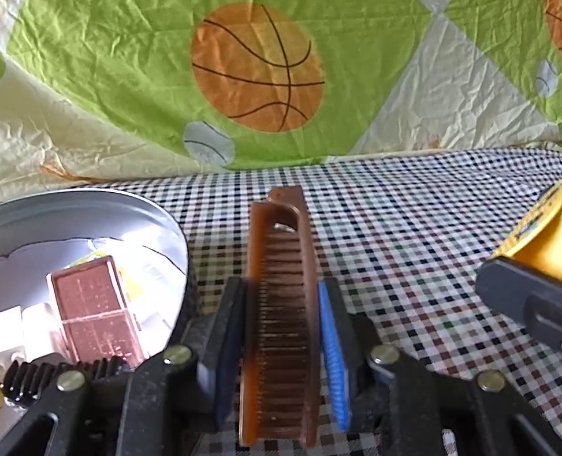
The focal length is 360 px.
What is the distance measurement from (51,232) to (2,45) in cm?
25.2

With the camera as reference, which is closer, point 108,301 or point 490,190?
point 108,301

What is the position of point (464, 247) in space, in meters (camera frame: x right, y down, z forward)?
(0.166, 0.020, 0.289)

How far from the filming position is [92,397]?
6.9cm

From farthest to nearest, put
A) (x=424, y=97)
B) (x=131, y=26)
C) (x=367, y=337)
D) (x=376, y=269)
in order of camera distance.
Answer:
(x=424, y=97)
(x=131, y=26)
(x=376, y=269)
(x=367, y=337)

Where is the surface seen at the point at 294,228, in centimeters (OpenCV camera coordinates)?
(0.5, 0.0, 13.7)

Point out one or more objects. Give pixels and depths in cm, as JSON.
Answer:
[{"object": "round metal tin", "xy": [20, 209], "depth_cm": 25.3}, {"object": "brown plastic comb", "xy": [280, 319], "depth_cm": 11.7}]

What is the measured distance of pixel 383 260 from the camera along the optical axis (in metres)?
0.282

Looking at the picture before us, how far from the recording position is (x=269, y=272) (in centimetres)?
12.5

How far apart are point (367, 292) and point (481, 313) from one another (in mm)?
88

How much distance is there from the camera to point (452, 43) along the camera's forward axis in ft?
1.280

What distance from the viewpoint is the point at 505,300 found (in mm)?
91

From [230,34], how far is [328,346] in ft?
1.149

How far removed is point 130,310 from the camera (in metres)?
0.175

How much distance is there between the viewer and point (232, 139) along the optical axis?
423 millimetres

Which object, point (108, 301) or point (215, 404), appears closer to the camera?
point (215, 404)

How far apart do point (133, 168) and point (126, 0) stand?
8.25 inches

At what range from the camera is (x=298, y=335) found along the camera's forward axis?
114 mm
